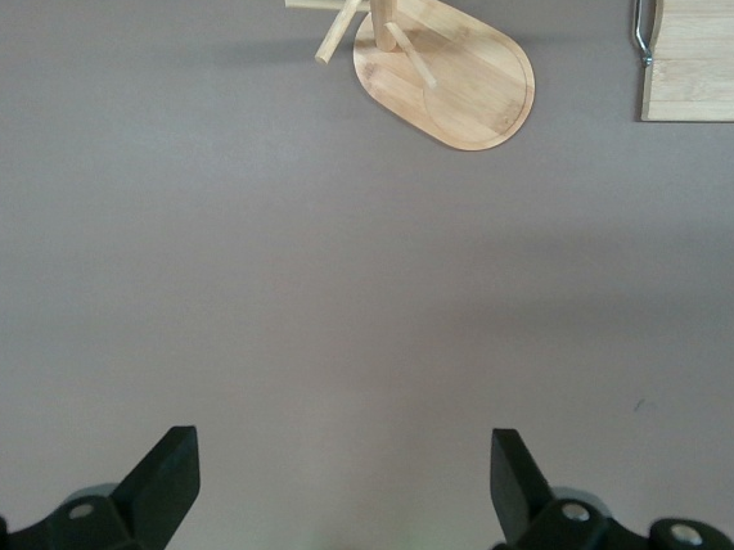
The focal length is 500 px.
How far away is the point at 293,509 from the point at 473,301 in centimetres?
38.4

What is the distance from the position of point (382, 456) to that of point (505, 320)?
248 mm

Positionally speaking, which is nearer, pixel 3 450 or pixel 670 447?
pixel 670 447

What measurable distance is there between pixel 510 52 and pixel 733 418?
0.550 m

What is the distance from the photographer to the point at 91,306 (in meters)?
0.653

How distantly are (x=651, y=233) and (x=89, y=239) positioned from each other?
0.703m

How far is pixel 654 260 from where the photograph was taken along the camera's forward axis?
0.607 metres

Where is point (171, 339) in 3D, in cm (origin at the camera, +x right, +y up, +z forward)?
(-25.6, -8.5, 65.7)

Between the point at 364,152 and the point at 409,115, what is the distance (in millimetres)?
69

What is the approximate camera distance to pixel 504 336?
635mm

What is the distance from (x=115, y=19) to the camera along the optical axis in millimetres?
584

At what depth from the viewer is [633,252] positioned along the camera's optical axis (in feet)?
1.990

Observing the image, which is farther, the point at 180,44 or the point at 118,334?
the point at 118,334

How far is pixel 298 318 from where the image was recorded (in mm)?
643

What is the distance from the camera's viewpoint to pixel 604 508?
2.215 ft

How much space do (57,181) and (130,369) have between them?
25.7 cm

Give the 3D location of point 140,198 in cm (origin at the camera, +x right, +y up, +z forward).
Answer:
(-28.2, 9.6, 62.3)

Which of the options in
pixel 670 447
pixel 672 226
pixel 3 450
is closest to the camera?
pixel 672 226

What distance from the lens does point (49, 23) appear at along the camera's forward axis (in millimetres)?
588

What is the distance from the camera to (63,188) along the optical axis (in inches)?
24.60

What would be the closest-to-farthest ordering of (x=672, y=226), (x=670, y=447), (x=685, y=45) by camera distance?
(x=685, y=45), (x=672, y=226), (x=670, y=447)

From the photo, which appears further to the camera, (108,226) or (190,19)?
(108,226)

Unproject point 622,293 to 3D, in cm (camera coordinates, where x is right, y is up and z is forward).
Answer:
(32.1, -2.3, 61.7)
